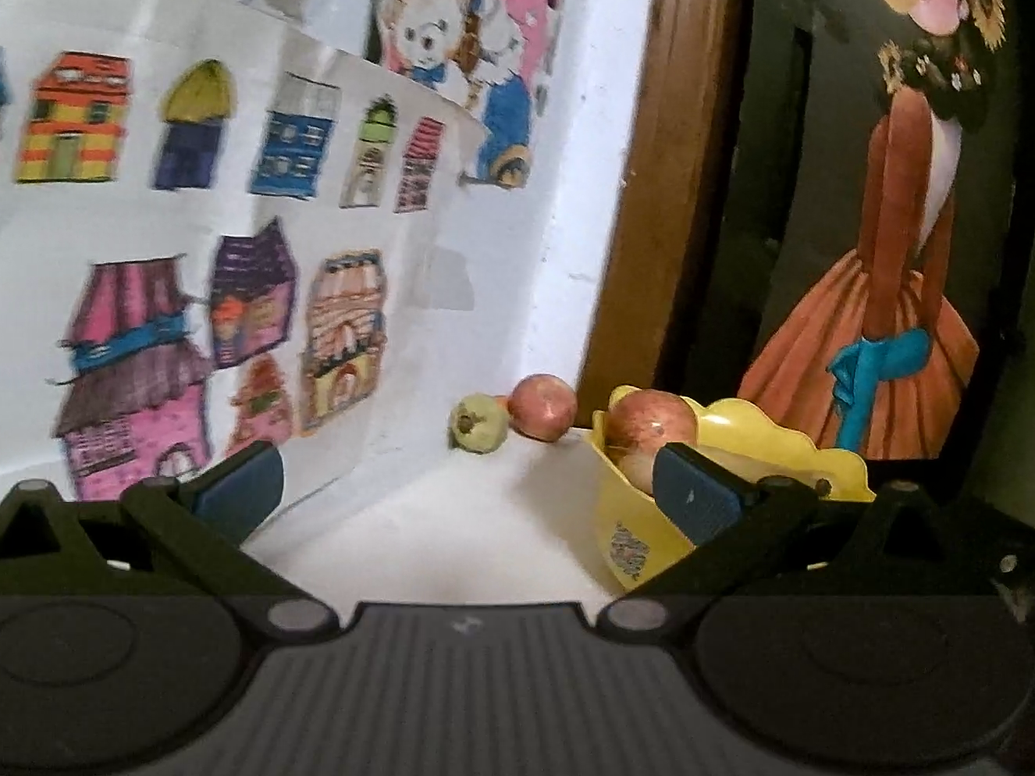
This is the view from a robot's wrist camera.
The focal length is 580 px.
3D distance between the orange dress @ (873,295) and the yellow scalloped bowl @ (638,542): 28.8 inches
the orange dress camera range: 29.9 inches
the yellow scalloped bowl camera depth: 11.9 inches
the small green guava-like fruit @ (478,421) span across: 2.1 inches
